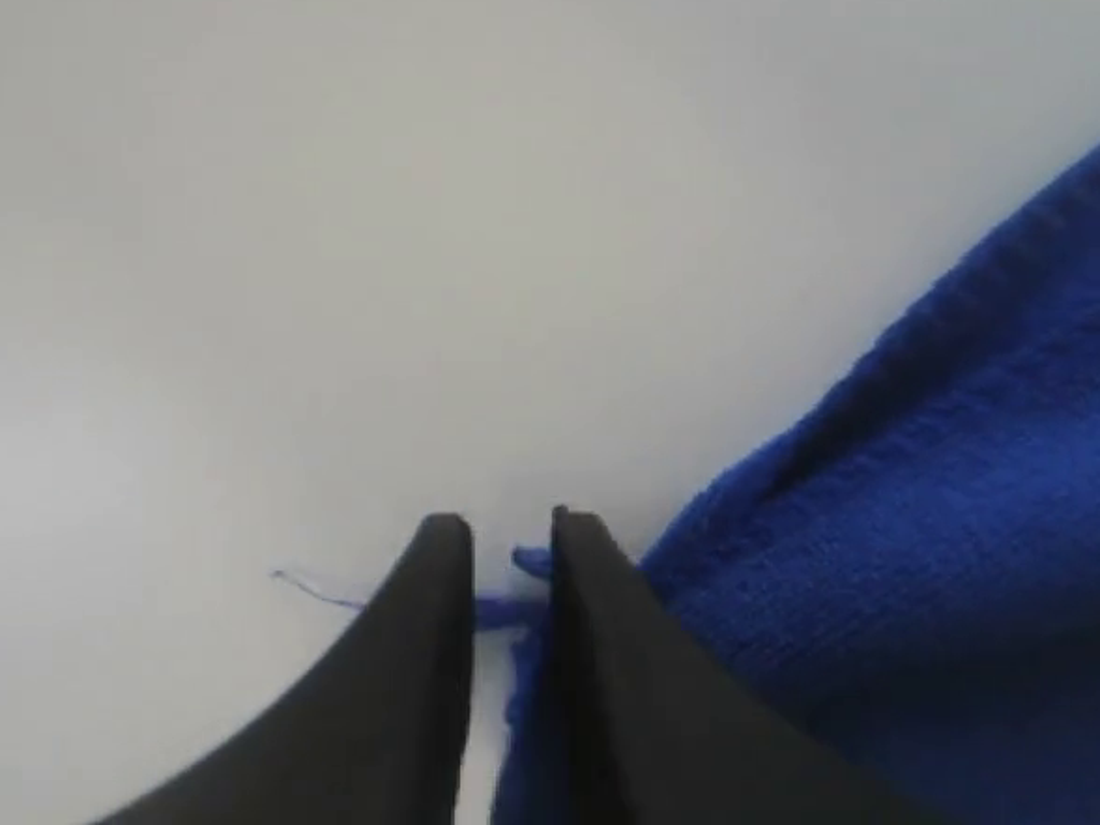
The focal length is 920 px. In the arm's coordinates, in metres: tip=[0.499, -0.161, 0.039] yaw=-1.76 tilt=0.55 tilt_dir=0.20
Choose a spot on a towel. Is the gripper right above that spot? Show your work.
Towel: at (913, 543)
Spot straight below the gripper: (540, 563)
Offset right in the image ≈ 0.049 m
Offset up in the image ≈ 0.006 m
Image right, in the arm's axes = (cos(yaw), sin(yaw)) = (cos(-1.76), sin(-1.76)) = (-0.188, -0.982)
Image up, in the arm's axes = (-sin(yaw), cos(yaw)) = (0.982, -0.188)
Move = offset right × image right + offset up × image up = 0.049 × (-0.188, -0.982) + 0.006 × (0.982, -0.188) = (-0.003, -0.049) m
Target = tip + move = (0.499, -0.161) + (-0.003, -0.049) = (0.496, -0.210) m
Distance to move = √((-0.003)² + (-0.049)²) = 0.049 m
Lined up (within 0.02 m)? 0.049 ≥ 0.02, so no
